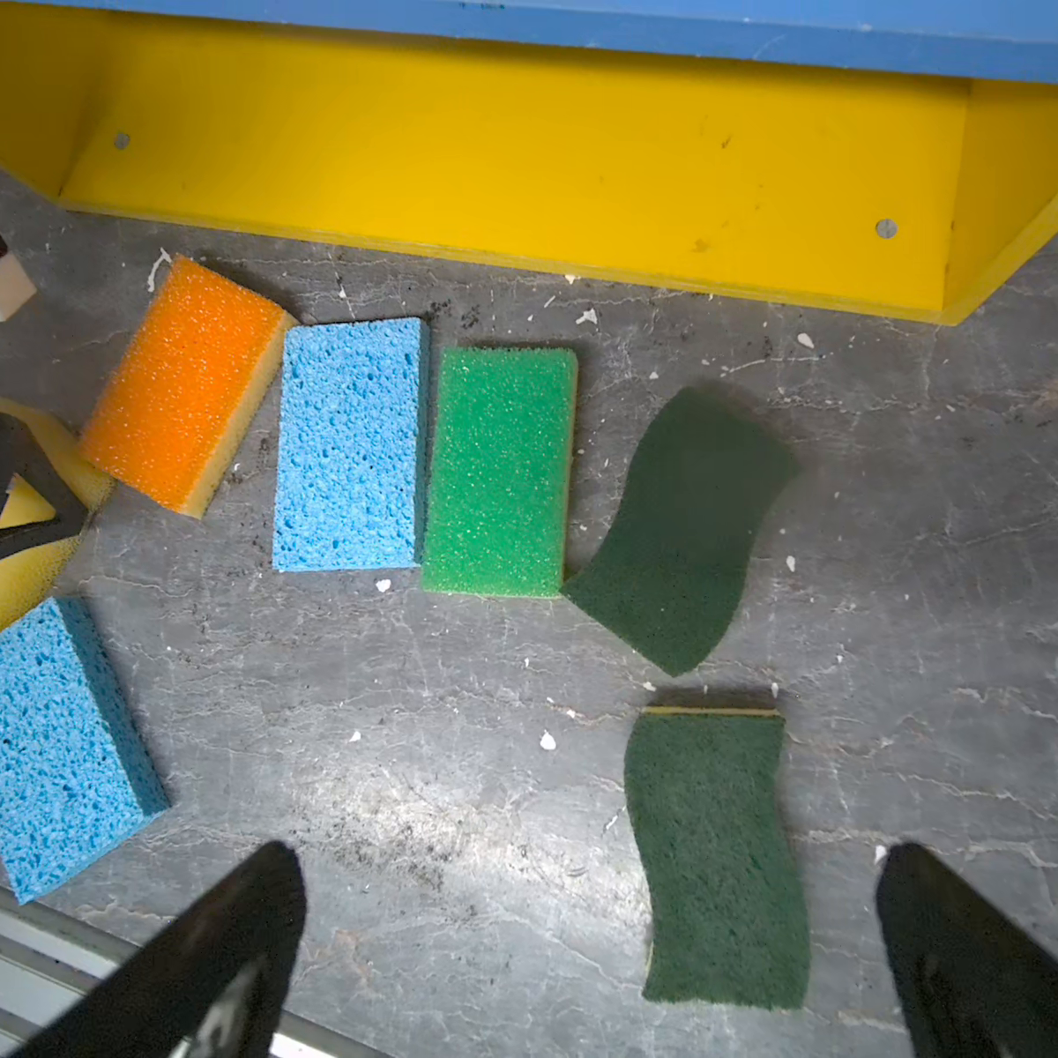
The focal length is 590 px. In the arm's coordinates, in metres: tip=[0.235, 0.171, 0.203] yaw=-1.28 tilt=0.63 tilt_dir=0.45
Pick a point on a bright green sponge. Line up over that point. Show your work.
Bright green sponge: pixel (504, 391)
Where the gripper would land: (635, 706)
Gap right in the picture ≈ -0.062 m
Gap up in the picture ≈ 0.143 m
Picture right, in the arm's axes = (cos(yaw), sin(yaw)) = (cos(-1.28), sin(-1.28)) = (0.287, -0.958)
Picture up, in the arm's axes = (-sin(yaw), cos(yaw)) = (0.958, 0.287)
Move = gap right × picture right + gap up × picture up = -0.062 × (0.287, -0.958) + 0.143 × (0.958, 0.287) = (0.119, 0.100) m
Target = tip + move = (0.235, 0.171) + (0.119, 0.100) = (0.354, 0.271) m
Distance to move = √(0.119² + 0.100²) = 0.155 m
Lined up before moving (within 0.02 m)? 0.155 ≥ 0.02, so no
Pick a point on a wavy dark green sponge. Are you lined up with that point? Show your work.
Wavy dark green sponge: pixel (658, 585)
Where the gripper would land: (635, 706)
Gap right in the picture ≈ 0.012 m
Gap up in the picture ≈ 0.053 m
Picture right, in the arm's axes = (cos(yaw), sin(yaw)) = (cos(-1.28), sin(-1.28)) = (0.287, -0.958)
Picture up, in the arm's axes = (-sin(yaw), cos(yaw)) = (0.958, 0.287)
Move = gap right × picture right + gap up × picture up = 0.012 × (0.287, -0.958) + 0.053 × (0.958, 0.287) = (0.054, 0.004) m
Target = tip + move = (0.235, 0.171) + (0.054, 0.004) = (0.289, 0.175) m
Distance to move = √(0.054² + 0.004²) = 0.054 m
Lined up (within 0.02 m)? 0.054 ≥ 0.02, so no
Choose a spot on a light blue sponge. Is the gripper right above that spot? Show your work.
Light blue sponge: pixel (58, 762)
Where the gripper would land: (635, 706)
Gap right in the picture ≈ -0.289 m
Gap up in the picture ≈ -0.025 m
Picture right, in the arm's axes = (cos(yaw), sin(yaw)) = (cos(-1.28), sin(-1.28)) = (0.287, -0.958)
Picture up, in the arm's axes = (-sin(yaw), cos(yaw)) = (0.958, 0.287)
Move = gap right × picture right + gap up × picture up = -0.289 × (0.287, -0.958) + (-0.025) × (0.958, 0.287) = (-0.107, 0.270) m
Target = tip + move = (0.235, 0.171) + (-0.107, 0.270) = (0.128, 0.441) m
Distance to move = √((-0.107)² + 0.270²) = 0.290 m
Lined up (within 0.02 m)? 0.290 ≥ 0.02, so no
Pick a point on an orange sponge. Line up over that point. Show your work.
Orange sponge: pixel (182, 394)
Where the gripper would land: (635, 706)
Gap right in the picture ≈ -0.234 m
Gap up in the picture ≈ 0.150 m
Picture right, in the arm's axes = (cos(yaw), sin(yaw)) = (cos(-1.28), sin(-1.28)) = (0.287, -0.958)
Picture up, in the arm's axes = (-sin(yaw), cos(yaw)) = (0.958, 0.287)
Move = gap right × picture right + gap up × picture up = -0.234 × (0.287, -0.958) + 0.150 × (0.958, 0.287) = (0.077, 0.267) m
Target = tip + move = (0.235, 0.171) + (0.077, 0.267) = (0.312, 0.438) m
Distance to move = √(0.077² + 0.267²) = 0.278 m
Lined up before moving (within 0.02 m)? 0.278 ≥ 0.02, so no
